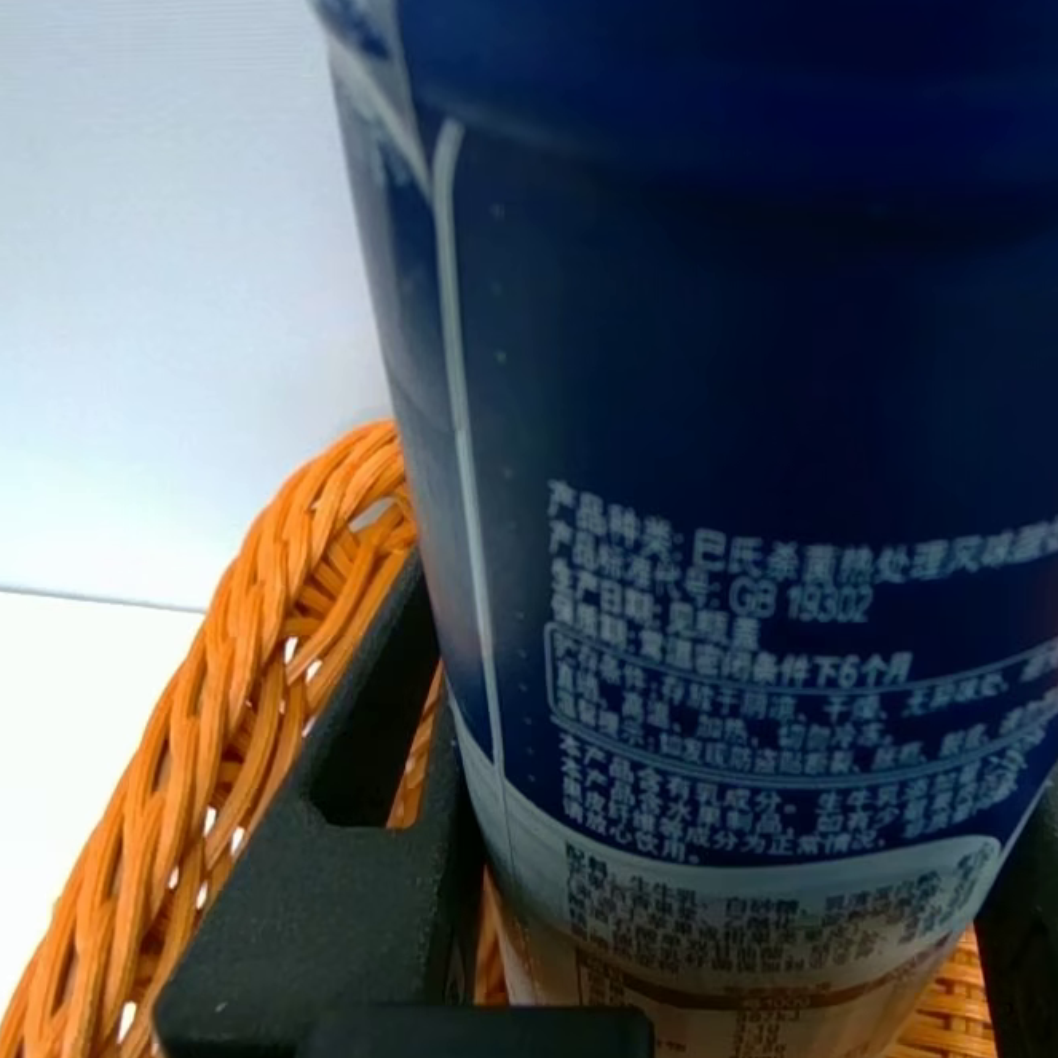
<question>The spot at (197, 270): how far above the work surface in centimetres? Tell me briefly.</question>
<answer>Measured up from the work surface, the spot at (197, 270) is at 10.8 cm.</answer>
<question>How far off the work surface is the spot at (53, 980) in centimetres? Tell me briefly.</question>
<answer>Relative to the work surface, the height of the spot at (53, 980) is 8.8 cm.</answer>
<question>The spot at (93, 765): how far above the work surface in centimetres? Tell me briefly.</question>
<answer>The spot at (93, 765) is 0.0 cm above the work surface.</answer>
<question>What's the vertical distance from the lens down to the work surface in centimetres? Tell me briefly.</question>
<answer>The lens's height over the work surface is 21.1 cm.</answer>
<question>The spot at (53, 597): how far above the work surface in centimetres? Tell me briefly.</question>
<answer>The spot at (53, 597) is 0.0 cm above the work surface.</answer>
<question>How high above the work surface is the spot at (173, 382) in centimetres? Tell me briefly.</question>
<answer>Relative to the work surface, the height of the spot at (173, 382) is 8.1 cm.</answer>
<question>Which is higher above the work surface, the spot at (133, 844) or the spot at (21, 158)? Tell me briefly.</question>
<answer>The one that's higher is the spot at (21, 158).</answer>
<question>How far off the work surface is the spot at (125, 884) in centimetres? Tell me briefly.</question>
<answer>Relative to the work surface, the height of the spot at (125, 884) is 8.7 cm.</answer>
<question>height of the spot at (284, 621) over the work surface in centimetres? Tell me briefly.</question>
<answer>Measured up from the work surface, the spot at (284, 621) is at 8.4 cm.</answer>
